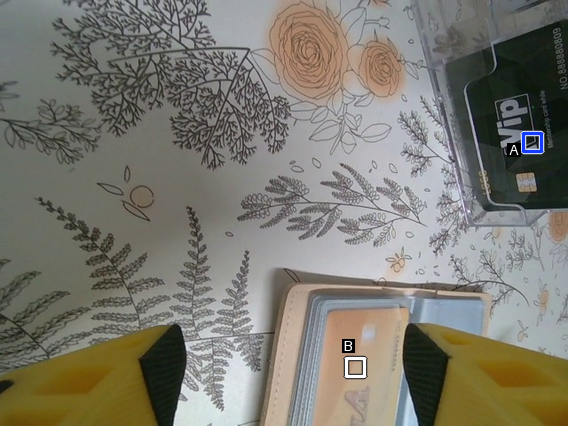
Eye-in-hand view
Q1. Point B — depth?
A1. approx. 15.3 centimeters

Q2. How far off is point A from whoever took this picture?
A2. approx. 17.5 centimeters

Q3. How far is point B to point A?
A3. approx. 14.4 centimeters

